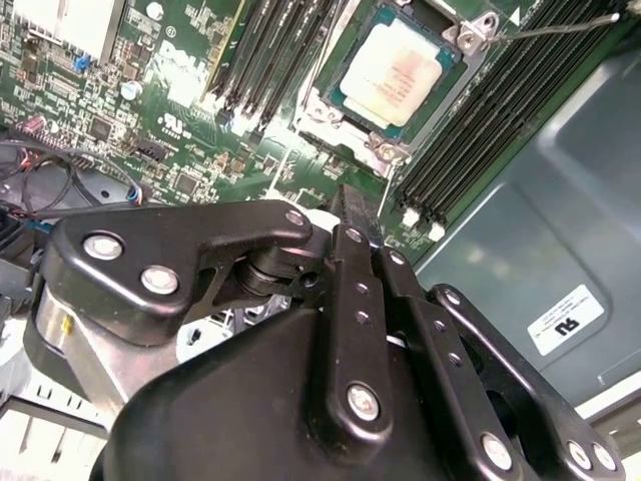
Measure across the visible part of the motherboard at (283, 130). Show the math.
True span ≈ 30.3 cm
Edges: (20, 130), (535, 130)
Span in pixels = 535 - 20 = 515 px
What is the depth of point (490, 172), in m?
0.24
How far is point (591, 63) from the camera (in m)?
0.21
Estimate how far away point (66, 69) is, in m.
0.22
